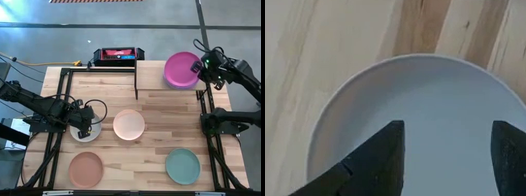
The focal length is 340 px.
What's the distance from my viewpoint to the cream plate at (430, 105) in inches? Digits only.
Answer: 10.7
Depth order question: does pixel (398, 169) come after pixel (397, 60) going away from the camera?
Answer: no
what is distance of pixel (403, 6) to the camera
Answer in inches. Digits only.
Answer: 10.9
